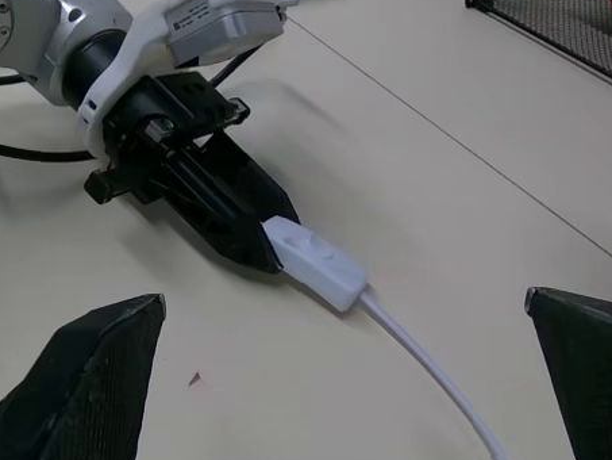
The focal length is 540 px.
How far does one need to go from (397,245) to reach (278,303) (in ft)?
0.250

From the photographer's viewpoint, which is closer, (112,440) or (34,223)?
(112,440)

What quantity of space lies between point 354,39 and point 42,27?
0.836 feet

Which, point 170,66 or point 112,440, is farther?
point 170,66

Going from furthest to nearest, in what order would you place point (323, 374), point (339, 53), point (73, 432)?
1. point (339, 53)
2. point (323, 374)
3. point (73, 432)

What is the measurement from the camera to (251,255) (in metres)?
0.249

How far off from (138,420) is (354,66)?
0.366 meters

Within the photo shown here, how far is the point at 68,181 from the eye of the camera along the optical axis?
0.975 ft

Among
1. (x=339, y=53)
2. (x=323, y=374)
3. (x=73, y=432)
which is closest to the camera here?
(x=73, y=432)

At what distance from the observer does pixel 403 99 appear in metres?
0.388

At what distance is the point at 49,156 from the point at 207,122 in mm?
111

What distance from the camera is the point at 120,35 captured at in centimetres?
26.0

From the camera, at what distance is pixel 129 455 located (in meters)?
0.081

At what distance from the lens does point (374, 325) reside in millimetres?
254

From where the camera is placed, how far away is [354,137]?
1.156ft

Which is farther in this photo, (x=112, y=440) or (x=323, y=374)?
(x=323, y=374)

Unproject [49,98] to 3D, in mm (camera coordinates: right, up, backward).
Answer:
(-131, 67, -271)

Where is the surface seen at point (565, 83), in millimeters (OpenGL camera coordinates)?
(203, 115, -427)

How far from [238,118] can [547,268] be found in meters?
0.186

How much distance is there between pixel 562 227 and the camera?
317 mm

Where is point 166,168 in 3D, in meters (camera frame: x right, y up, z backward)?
(-0.062, 0.027, -0.240)

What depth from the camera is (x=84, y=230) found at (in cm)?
27.7

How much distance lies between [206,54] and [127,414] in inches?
7.17
